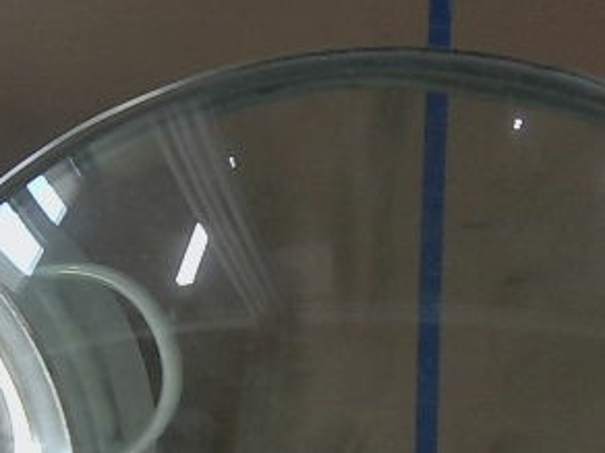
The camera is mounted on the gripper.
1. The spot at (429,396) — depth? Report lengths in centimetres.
42.5 centimetres
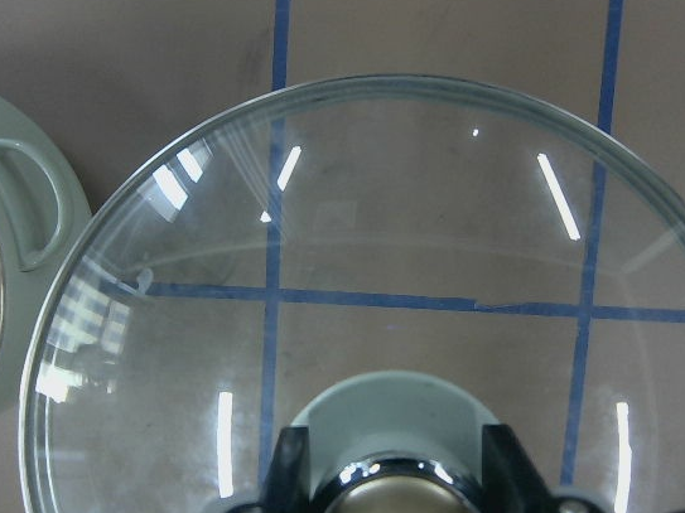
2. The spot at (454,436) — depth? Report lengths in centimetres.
15.6 centimetres
